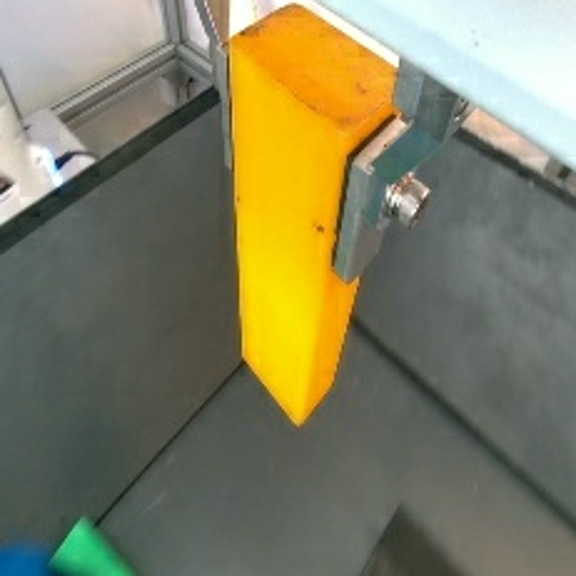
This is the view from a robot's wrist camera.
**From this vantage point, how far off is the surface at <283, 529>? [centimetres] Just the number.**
38.8

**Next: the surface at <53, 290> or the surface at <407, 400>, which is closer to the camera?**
surface at <53, 290>

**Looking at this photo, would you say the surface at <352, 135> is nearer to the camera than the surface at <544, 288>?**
yes

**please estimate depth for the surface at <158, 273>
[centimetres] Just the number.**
40.8

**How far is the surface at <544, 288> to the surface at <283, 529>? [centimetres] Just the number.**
32.5

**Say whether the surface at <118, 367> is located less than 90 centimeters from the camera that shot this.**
yes

